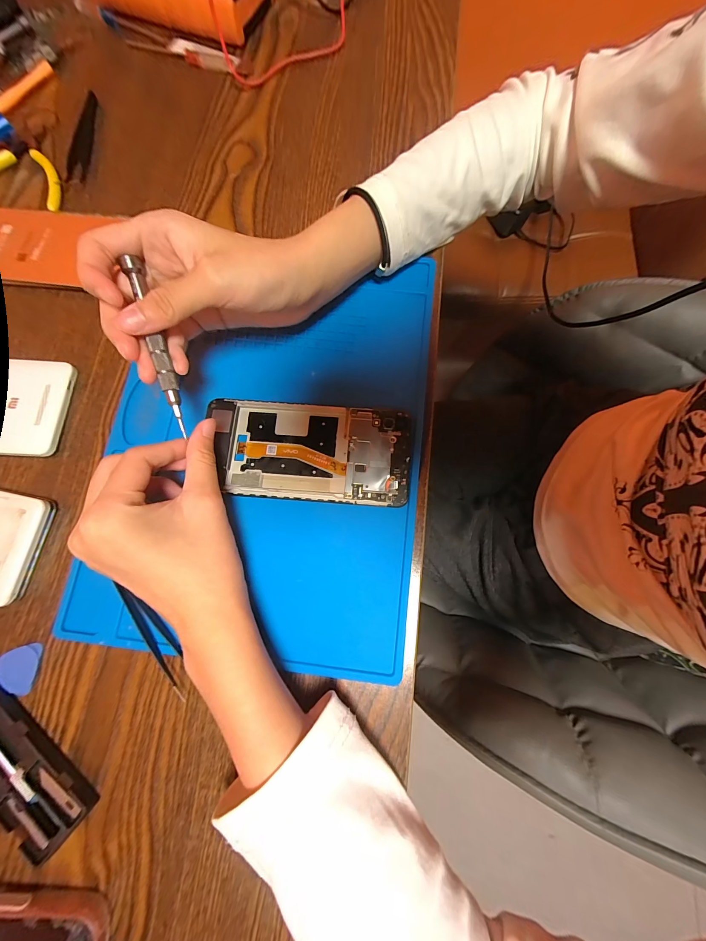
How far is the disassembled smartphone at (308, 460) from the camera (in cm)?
22.8
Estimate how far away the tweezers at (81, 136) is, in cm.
30.1
